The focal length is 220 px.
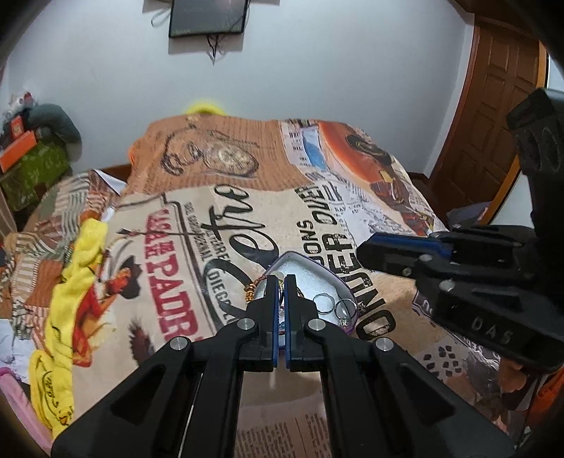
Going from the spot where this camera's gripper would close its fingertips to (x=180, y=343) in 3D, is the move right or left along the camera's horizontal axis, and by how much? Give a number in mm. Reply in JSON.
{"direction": "left", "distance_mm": 37}

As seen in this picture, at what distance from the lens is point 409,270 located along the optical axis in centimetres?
10.0

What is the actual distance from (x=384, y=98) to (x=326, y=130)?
107.7 centimetres

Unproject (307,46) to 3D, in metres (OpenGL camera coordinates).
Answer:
(0.144, 1.053, -0.933)

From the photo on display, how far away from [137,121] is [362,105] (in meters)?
1.488

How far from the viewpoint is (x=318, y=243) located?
0.273 meters

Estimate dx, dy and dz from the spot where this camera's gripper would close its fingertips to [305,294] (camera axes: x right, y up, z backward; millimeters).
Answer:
(22, -30, -70)

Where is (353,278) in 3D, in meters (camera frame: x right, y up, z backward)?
(0.086, -0.062, -0.247)

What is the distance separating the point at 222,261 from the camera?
22.9cm

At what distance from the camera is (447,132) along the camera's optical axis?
1.479m

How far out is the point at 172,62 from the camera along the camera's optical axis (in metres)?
0.812

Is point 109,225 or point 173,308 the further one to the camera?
point 109,225

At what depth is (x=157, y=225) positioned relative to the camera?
26.7cm

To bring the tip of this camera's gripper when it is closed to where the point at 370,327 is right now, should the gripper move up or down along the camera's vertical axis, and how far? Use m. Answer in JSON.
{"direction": "down", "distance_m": 0.063}

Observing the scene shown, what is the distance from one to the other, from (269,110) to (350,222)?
1.138 metres

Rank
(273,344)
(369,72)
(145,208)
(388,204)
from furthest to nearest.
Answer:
(369,72), (388,204), (145,208), (273,344)

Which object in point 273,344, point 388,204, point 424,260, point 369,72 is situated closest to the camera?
point 273,344

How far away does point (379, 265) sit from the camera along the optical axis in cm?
12.1

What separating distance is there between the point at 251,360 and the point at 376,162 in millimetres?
634

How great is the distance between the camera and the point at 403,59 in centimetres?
102.8

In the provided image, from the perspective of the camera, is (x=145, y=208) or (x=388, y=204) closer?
(x=145, y=208)

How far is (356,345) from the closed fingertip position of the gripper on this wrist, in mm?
68

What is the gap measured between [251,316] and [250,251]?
0.158 meters

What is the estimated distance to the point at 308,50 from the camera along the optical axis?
0.954 m

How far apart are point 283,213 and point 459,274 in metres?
0.259

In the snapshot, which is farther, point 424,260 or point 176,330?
point 176,330

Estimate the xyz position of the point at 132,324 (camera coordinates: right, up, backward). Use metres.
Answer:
(-0.149, -0.097, -0.161)
